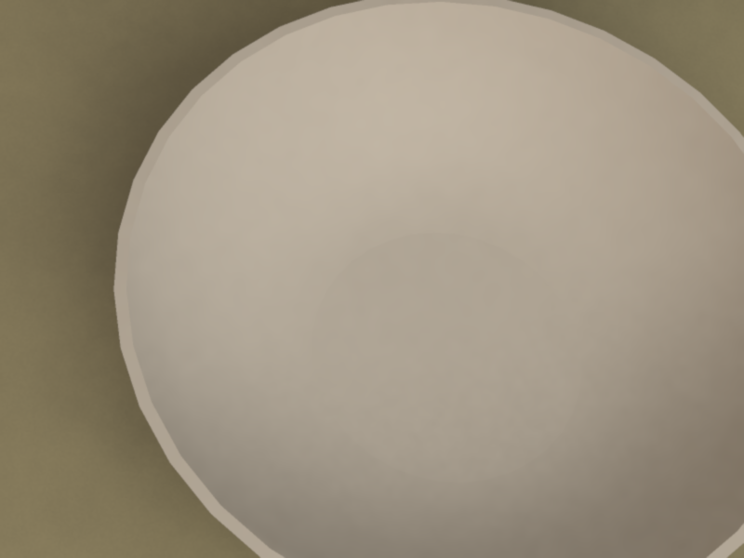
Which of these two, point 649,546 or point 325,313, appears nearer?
point 649,546

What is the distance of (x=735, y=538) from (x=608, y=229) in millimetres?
107

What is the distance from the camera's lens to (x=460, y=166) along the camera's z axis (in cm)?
47.9

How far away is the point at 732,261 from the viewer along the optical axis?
456 millimetres

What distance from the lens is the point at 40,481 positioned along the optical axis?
1.408 ft

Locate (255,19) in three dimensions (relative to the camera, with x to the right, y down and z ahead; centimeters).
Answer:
(-3.5, -7.7, 50.4)

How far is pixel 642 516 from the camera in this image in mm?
429

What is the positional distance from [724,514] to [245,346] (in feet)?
0.425

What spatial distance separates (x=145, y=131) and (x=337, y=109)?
0.185 feet

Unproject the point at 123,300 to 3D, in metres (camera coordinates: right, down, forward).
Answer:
(-0.060, 0.005, 0.406)

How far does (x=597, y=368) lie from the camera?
461 mm

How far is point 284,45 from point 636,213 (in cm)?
10.9

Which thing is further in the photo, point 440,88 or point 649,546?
point 440,88

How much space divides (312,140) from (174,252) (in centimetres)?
5.6

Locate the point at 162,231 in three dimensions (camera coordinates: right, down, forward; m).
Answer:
(-0.053, -0.012, 0.430)

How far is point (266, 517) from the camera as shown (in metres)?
0.407

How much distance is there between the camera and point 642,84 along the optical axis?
18.27 inches

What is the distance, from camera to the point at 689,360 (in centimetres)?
45.5

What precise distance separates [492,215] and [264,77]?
0.077 meters

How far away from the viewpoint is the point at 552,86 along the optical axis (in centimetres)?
47.3
